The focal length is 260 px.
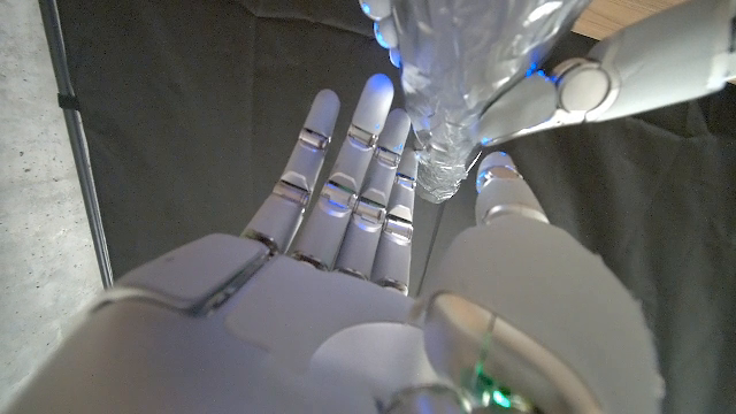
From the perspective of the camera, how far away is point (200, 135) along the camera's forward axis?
481 millimetres

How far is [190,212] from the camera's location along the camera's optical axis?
53.7 centimetres

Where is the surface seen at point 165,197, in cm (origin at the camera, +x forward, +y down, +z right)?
(53.2, -3.6, -43.2)

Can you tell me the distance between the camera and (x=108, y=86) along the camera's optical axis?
472 millimetres

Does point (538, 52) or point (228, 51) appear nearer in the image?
point (538, 52)

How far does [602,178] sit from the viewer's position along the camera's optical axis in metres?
0.488

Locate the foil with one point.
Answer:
(460,69)

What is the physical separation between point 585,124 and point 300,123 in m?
0.517

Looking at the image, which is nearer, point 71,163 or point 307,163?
point 307,163

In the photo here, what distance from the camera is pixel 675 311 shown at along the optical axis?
21.55 inches

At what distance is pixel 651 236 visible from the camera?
51.1 centimetres

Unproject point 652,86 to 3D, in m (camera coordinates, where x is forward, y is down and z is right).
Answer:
(0.068, -0.032, 0.074)

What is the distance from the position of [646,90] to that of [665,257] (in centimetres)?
69.9

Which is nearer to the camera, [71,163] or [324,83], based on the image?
[324,83]

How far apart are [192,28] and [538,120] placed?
0.561 metres

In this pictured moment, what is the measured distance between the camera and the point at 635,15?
0.330 m

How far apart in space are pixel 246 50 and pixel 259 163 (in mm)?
176

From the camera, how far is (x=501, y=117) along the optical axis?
0.283 ft
